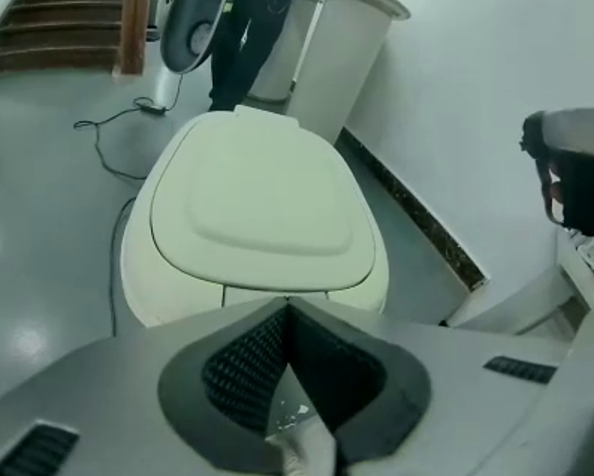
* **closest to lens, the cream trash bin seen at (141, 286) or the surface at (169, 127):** The cream trash bin seen at (141, 286).
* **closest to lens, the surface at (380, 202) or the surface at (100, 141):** The surface at (100, 141).
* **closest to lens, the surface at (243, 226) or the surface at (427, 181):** The surface at (243, 226).
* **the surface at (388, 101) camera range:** 99.7 centimetres.
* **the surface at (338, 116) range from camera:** 93.3 centimetres.
